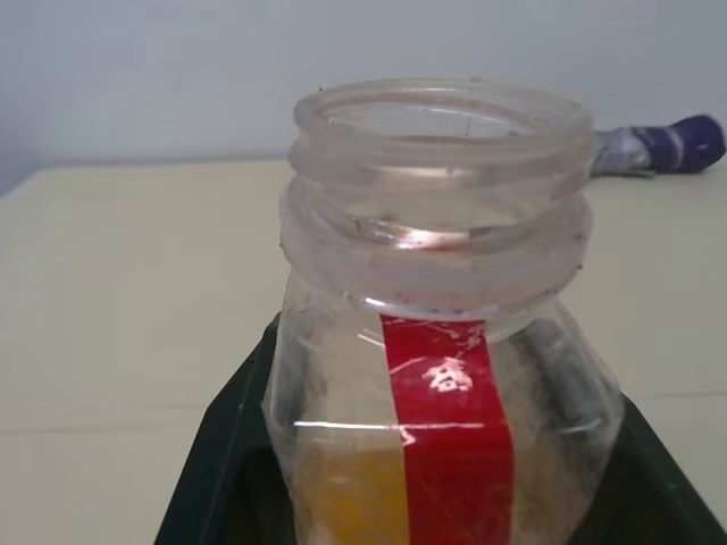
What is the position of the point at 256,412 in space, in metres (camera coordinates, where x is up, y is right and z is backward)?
(-0.021, -0.016, -0.066)

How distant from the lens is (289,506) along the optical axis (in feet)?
0.22

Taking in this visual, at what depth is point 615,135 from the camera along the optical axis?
0.46 m

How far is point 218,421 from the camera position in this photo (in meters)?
0.07

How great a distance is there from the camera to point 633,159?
0.45 metres

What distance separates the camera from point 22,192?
51.1 cm

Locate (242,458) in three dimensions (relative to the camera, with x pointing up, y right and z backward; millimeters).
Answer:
(-25, -16, -59)

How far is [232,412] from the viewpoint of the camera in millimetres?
66

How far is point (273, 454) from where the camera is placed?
0.205 feet

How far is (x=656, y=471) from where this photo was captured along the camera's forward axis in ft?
0.21

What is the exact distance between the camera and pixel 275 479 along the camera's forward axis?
0.06 m
